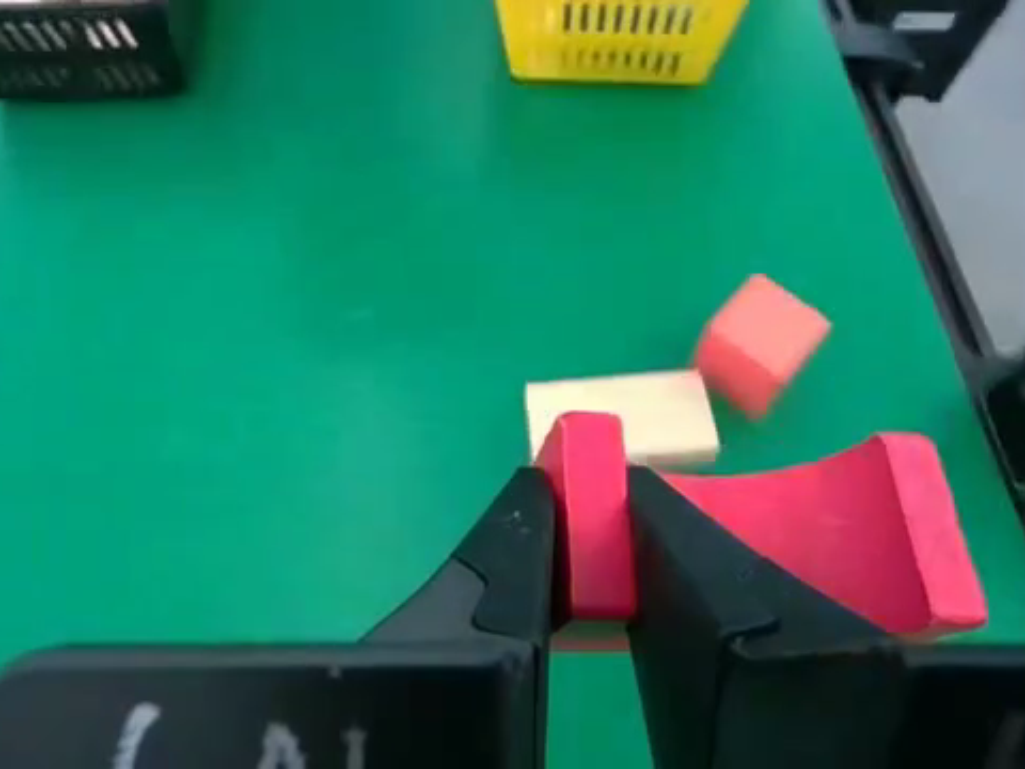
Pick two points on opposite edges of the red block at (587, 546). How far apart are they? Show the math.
Real span ≈ 2.9 cm
Endpoints: (577, 412), (593, 623)
Apparent span = sqrt((593 - 577)^2 + (623 - 412)^2) = 212 px
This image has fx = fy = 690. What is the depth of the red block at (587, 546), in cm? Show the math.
Depth = focal length * real span / apparent span = 690 * 2.9 / 212 = 9.4 cm
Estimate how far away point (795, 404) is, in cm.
24.4
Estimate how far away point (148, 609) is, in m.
0.21
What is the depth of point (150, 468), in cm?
22.9
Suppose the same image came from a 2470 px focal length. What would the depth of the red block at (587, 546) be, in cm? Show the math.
Depth = focal length * real span / apparent span = 2470 * 2.9 / 212 = 33.8 cm
